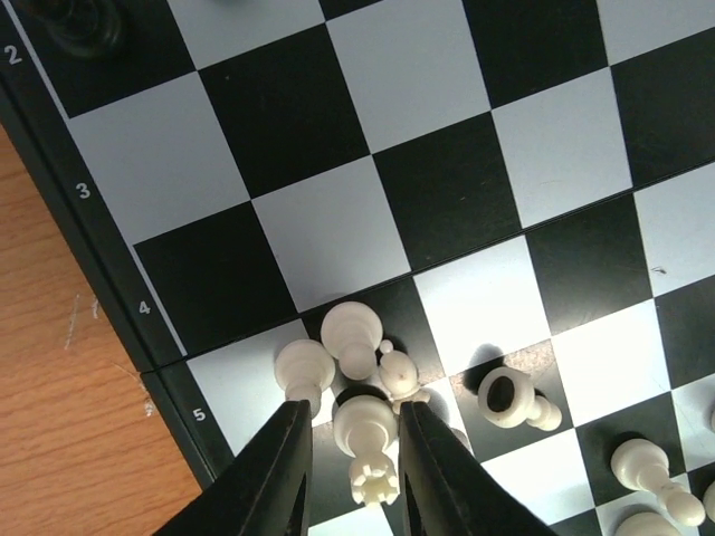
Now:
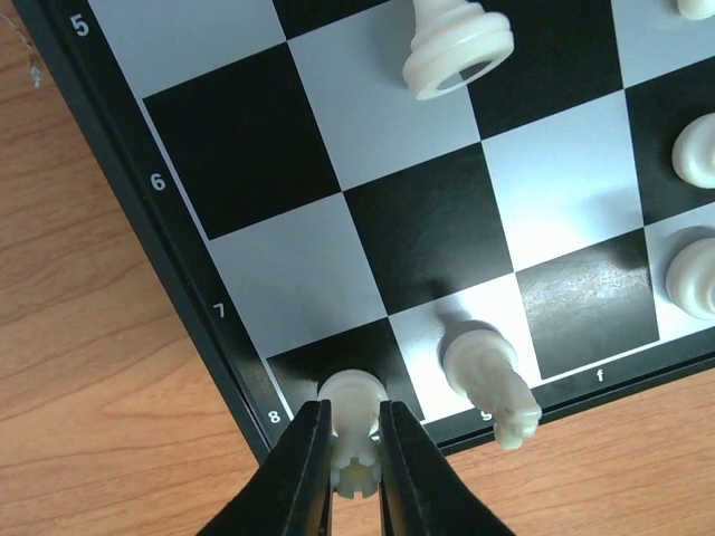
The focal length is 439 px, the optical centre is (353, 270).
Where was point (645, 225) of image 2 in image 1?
[595, 506]
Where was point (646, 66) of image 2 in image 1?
[588, 414]
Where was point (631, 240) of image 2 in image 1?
[586, 516]
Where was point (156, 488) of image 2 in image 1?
out of view
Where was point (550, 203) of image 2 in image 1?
[526, 498]
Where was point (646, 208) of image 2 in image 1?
[595, 495]
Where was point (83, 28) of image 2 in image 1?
[201, 416]
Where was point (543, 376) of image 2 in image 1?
out of view
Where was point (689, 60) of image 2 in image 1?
[616, 409]
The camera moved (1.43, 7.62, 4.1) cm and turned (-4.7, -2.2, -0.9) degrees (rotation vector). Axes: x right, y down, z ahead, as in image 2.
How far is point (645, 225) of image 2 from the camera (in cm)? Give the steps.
Match in image 1: (595, 506)
Lens distortion: small
With the camera's turn undone = (595, 506) rotated by (4.7, 2.2, 0.9) degrees = (604, 470)
Shift in y = 470 - 225 = 245 px
Pixels from centre = 470 - 270 = 200 px
Depth = (focal length × move down - pixels from centre × move ahead) / shift = (439 × 7.62 - 200 × 4.1) / 245 = (3345.18 - 820) / 245 = 2525.18 / 245 = 10.3 cm
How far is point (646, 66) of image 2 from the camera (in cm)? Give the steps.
Match in image 1: (588, 414)
Lens distortion: small
With the camera's turn undone = (588, 414) rotated by (4.7, 2.2, 0.9) degrees = (602, 381)
Shift in y = 381 - 66 = 315 px
Pixels from centre = 381 - 270 = 111 px
Depth = (focal length × move down - pixels from centre × move ahead) / shift = (439 × 7.62 - 111 × 4.1) / 315 = (3345.18 - 455.1) / 315 = 2890.08 / 315 = 9.2 cm
